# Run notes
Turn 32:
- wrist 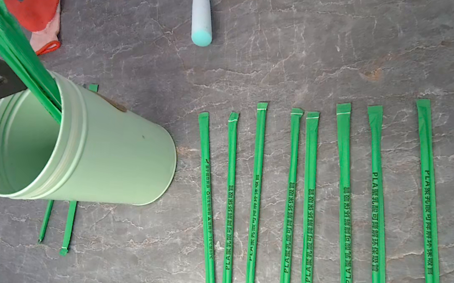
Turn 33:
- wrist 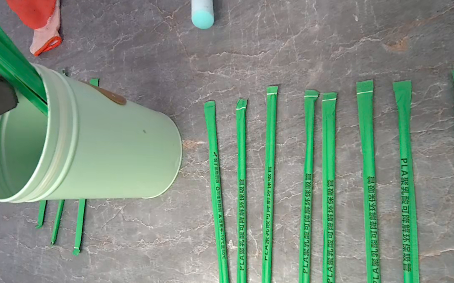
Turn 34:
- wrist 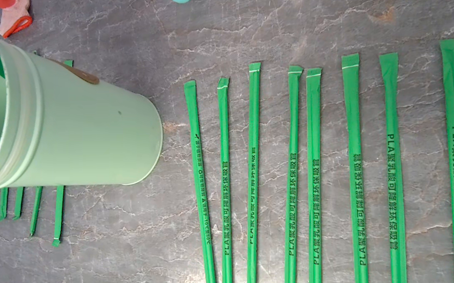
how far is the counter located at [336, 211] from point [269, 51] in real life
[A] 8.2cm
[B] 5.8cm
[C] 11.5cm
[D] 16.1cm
D
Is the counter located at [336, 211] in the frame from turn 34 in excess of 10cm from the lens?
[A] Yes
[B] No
A
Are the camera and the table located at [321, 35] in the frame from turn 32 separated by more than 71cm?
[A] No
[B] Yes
A
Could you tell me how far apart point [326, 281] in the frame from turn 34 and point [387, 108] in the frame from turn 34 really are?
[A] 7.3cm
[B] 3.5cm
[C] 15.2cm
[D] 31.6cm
C
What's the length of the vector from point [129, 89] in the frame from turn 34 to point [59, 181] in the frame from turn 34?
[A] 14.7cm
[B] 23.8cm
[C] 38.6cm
A
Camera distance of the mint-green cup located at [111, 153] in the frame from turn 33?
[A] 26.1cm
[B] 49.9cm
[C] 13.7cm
A
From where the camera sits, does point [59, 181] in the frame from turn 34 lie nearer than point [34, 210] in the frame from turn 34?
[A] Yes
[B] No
A
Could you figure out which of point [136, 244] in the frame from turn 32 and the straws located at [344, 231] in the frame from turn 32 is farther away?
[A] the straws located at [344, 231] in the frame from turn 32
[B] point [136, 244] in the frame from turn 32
B
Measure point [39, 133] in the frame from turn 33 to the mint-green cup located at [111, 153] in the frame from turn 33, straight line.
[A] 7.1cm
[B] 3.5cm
A
